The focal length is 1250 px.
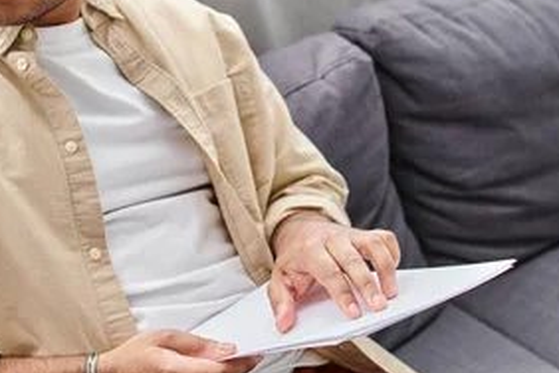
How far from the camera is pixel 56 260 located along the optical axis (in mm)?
1444

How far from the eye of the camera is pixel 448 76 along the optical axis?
2.07 meters

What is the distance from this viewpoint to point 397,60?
205 centimetres

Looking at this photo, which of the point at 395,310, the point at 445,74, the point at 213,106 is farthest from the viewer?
the point at 445,74

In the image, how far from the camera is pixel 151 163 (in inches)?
61.7

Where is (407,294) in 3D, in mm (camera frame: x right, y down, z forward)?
(145, 123, 1459)

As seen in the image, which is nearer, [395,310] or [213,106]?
[395,310]

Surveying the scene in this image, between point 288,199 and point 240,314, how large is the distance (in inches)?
8.8

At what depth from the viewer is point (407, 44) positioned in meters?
2.05

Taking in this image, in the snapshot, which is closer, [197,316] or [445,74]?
[197,316]

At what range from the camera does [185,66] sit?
5.38 ft

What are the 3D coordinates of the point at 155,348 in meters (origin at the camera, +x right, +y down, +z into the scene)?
(-0.14, 0.18, 1.37)

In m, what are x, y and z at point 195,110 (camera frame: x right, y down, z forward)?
(-0.11, -0.10, 1.61)

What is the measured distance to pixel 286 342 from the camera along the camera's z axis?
135 cm

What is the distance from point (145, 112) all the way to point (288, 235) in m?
0.25

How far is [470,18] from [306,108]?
41 cm

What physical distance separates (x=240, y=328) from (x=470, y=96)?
2.58 ft

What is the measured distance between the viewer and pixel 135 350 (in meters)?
1.38

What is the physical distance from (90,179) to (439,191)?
81 cm

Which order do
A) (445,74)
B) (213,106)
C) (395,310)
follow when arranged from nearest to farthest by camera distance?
(395,310) → (213,106) → (445,74)

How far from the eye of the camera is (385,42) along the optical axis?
205 cm

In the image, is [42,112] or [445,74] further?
[445,74]

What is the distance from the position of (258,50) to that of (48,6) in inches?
36.3
